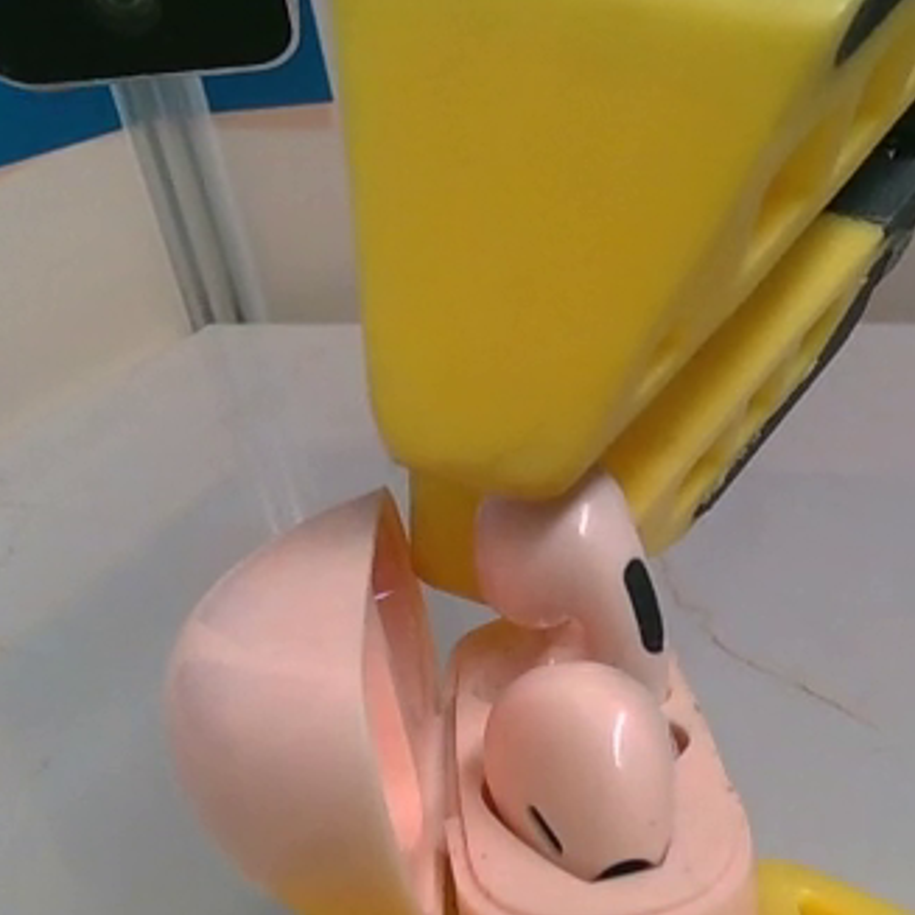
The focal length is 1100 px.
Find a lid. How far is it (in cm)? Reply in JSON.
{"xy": [300, 684], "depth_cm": 6.5}
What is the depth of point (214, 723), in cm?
6.6
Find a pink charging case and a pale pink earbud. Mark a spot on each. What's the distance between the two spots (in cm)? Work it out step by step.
Pink charging case: at (331, 762), depth ≈ 6.3 cm
Pale pink earbud: at (580, 748), depth ≈ 7.0 cm
Offset in the image plane ≈ 1.4 cm
Depth offset = 7.0 - 6.3 = 0.7 cm
Distance = sqrt(offset in the image plane^2 + depth offset^2) = sqrt(1.4^2 + 0.7^2) = 1.6 cm
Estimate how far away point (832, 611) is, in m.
0.358
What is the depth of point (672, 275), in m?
0.070
